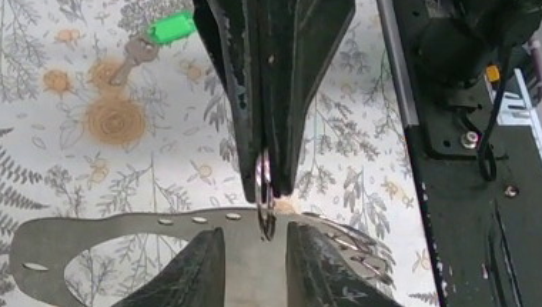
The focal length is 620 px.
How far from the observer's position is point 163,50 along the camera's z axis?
1.647 ft

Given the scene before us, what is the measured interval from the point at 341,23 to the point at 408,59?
37.6cm

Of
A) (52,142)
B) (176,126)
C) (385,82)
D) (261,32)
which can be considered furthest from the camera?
(385,82)

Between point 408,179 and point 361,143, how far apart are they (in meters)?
0.05

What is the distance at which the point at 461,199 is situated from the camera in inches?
19.37

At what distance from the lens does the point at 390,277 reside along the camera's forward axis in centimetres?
44.0

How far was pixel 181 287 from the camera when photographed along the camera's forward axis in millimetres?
98

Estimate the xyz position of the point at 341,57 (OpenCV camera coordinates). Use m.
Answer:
(0.062, -0.084, 0.542)

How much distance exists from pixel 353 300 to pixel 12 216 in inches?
14.36

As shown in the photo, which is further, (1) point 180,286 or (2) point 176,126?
(2) point 176,126

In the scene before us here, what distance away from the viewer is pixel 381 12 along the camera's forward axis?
0.58 meters

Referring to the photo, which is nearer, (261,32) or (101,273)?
(261,32)

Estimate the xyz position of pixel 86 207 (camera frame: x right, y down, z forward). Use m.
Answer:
(-0.127, 0.038, 0.421)

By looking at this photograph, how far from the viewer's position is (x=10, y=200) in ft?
1.35

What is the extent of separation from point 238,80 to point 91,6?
15.98 inches

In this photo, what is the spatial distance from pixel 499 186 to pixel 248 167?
0.41 metres

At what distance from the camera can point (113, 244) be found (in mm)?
412

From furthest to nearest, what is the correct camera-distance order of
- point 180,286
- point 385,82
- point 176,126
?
point 385,82, point 176,126, point 180,286

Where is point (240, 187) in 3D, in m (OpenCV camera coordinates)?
(-0.023, 0.026, 0.455)

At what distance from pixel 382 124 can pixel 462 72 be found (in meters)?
0.08

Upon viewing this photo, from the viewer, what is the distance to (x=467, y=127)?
20.51 inches

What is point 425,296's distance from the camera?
0.45 meters

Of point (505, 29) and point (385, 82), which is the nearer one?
point (505, 29)
